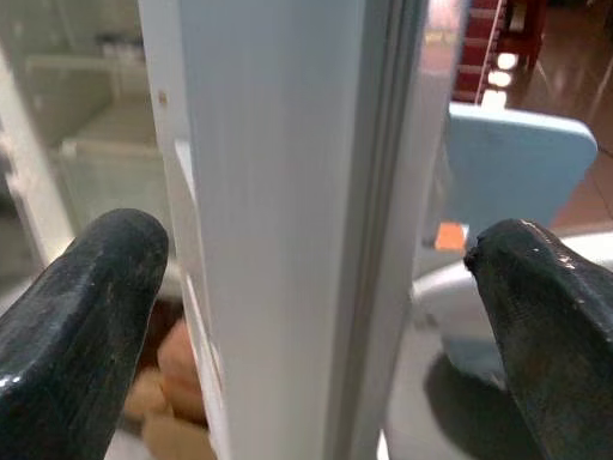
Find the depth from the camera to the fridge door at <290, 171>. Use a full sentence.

From the lens, the fridge door at <290, 171> is about 10.1in away.

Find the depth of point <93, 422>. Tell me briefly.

From the lens, point <93, 422> is about 2.7in away.

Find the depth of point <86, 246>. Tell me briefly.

From the lens, point <86, 246> is about 3.0in away.

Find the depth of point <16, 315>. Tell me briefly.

From the lens, point <16, 315> is about 2.5in away.

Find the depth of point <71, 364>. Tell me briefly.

From the lens, point <71, 364> is about 2.4in away.

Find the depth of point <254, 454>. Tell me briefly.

From the lens, point <254, 454> is about 16.2in away.

